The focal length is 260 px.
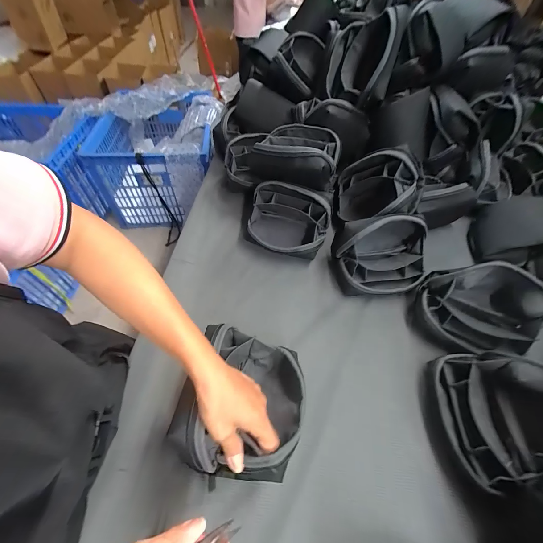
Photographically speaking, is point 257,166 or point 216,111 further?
point 216,111

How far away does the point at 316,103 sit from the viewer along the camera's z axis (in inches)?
22.87

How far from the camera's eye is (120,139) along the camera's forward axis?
2146 millimetres

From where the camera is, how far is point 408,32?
506 mm

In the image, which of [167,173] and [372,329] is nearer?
[372,329]

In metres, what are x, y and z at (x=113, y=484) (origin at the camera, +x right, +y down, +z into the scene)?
(-0.199, 0.268, 0.325)

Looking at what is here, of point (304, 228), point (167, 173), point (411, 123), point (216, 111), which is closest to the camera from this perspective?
point (304, 228)

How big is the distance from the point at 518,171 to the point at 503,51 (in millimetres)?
298

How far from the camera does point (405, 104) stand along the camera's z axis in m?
0.586

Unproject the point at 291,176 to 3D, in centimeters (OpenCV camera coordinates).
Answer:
(4.1, -19.5, 53.4)

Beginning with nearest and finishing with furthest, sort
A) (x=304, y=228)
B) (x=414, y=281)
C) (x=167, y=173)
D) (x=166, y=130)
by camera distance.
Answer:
(x=414, y=281), (x=304, y=228), (x=167, y=173), (x=166, y=130)

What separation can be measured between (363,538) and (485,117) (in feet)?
3.028

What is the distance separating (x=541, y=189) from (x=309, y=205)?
2.130ft

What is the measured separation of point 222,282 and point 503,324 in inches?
19.73

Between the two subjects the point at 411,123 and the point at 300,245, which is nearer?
the point at 300,245

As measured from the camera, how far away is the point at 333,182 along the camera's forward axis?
645mm

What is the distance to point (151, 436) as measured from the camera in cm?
34.6

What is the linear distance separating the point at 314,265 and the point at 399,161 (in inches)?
10.23

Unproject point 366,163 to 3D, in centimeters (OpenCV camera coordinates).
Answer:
(20.2, -23.0, 55.2)

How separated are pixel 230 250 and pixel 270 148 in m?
0.228

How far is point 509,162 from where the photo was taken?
0.728 metres

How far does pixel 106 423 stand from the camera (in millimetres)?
319

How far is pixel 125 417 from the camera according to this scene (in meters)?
0.354
